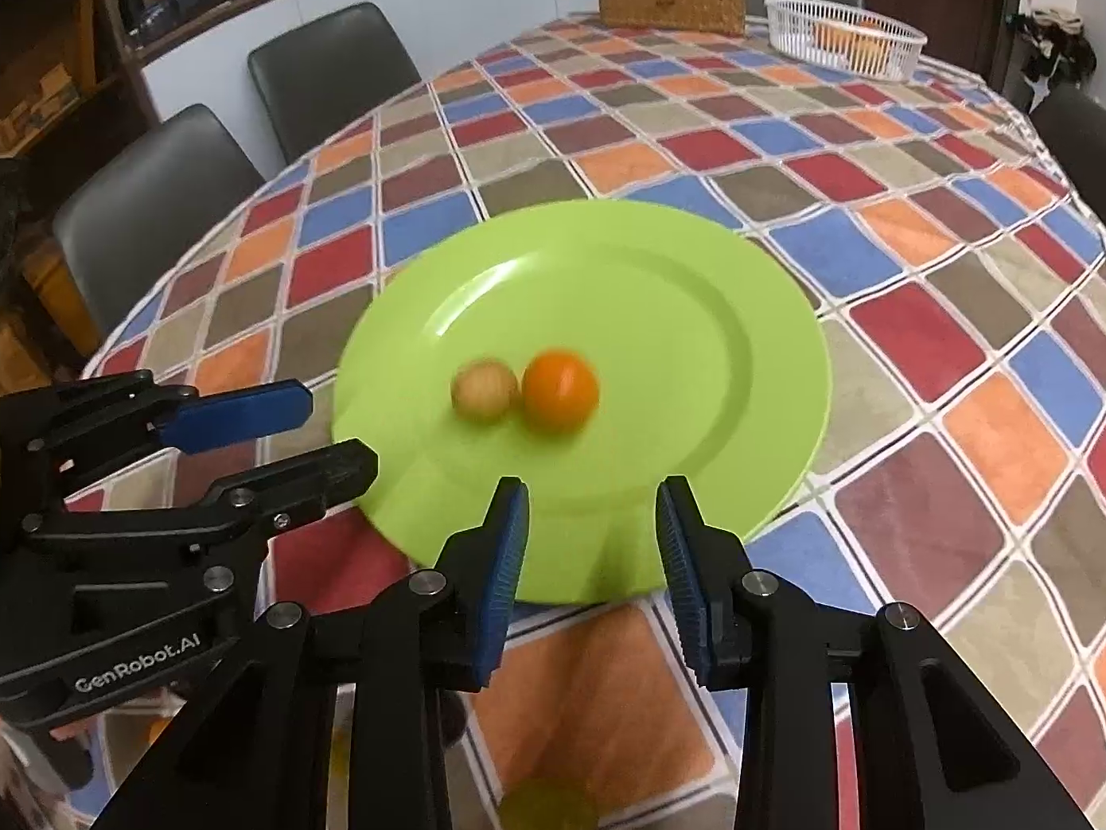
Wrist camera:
**Seen in the photo, is the wicker box seen at [666, 1] positioned left or right of the white basket seen at [856, 41]?
[a] left [b] right**
a

**How do I get the white basket seen at [856, 41] to the location of the orange seen at [560, 386]? Answer in camera directions: left/right, up/down, forward/back.
[a] left: 0.37 m, down: 0.44 m and back: 0.31 m [b] right: 0.37 m, up: 0.44 m and back: 0.31 m [c] right: 0.37 m, down: 0.44 m and back: 0.31 m [d] left: 0.37 m, up: 0.44 m and back: 0.31 m**
a

**Is the white basket seen at [856, 41] farther from the camera or closer to it than the green plate seen at [702, 343]?
[a] closer [b] farther**
b

**Hey, can you tell me whether the green plate seen at [702, 343] is closer to the camera or farther from it than the wicker box seen at [666, 1]?
[a] farther [b] closer**
b

**In the image, should the green plate seen at [702, 343] move up or down to reach the white basket seen at [856, 41]?
[a] up [b] down**
a

**On screen, must the wicker box seen at [666, 1] move down or up to reach the orange seen at [560, 386]?
[a] down [b] up**
a

**Given a maximum jaw aperture of 0.06 m, is the orange seen at [560, 386] narrow enough to be grasped between the jaws?
[a] Yes [b] No**
a

